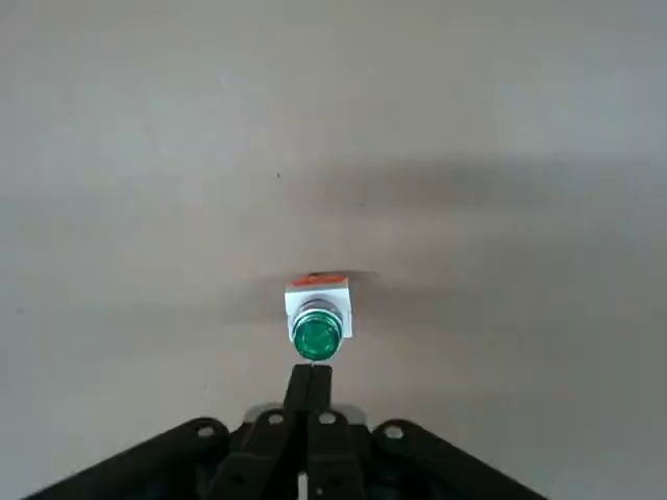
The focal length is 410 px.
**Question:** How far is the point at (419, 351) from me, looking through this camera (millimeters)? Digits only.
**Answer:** 286

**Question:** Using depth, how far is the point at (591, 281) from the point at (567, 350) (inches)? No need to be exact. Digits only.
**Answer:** 2

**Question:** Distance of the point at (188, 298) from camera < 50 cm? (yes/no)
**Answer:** yes

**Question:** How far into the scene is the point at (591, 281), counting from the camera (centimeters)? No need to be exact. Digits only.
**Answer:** 28

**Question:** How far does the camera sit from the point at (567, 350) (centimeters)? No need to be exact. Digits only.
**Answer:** 29

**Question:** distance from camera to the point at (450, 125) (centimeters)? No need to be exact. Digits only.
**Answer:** 25

